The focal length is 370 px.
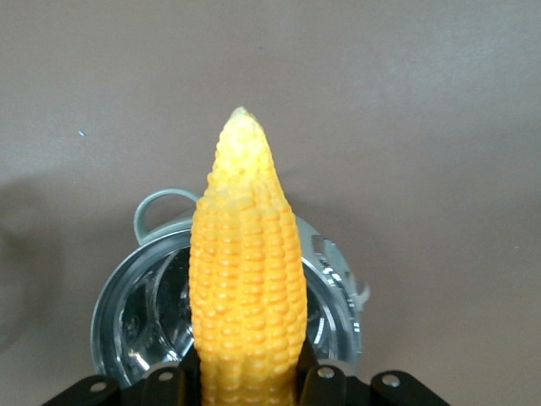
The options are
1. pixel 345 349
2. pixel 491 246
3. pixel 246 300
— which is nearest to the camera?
pixel 246 300

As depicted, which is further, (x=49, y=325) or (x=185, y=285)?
(x=49, y=325)

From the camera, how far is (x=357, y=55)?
0.386 meters

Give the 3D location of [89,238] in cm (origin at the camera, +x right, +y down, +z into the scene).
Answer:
(-21.9, 4.3, 45.0)

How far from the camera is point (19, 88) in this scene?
426 millimetres

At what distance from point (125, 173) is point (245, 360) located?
1.156 feet

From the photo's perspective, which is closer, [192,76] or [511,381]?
[192,76]

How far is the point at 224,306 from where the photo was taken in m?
0.131

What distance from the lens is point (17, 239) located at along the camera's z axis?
0.460 meters

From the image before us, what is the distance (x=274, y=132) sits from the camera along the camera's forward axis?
0.408 metres

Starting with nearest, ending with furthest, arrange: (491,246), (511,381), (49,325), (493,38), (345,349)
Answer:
(345,349) < (493,38) < (491,246) < (511,381) < (49,325)

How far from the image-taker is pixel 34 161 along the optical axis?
0.439 meters

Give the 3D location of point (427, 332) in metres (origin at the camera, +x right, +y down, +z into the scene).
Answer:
(0.189, 0.156, 0.434)

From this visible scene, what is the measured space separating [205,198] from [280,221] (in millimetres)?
30

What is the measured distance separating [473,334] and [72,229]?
49.9 centimetres

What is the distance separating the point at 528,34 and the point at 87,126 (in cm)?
48.2

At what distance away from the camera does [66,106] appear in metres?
0.423

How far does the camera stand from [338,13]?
380 millimetres

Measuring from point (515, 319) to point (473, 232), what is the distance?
12.0 cm

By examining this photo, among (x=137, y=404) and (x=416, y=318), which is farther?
(x=416, y=318)

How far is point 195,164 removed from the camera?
422 millimetres

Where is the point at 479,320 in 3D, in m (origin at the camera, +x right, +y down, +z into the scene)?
(0.249, 0.140, 0.427)

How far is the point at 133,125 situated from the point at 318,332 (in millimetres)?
299
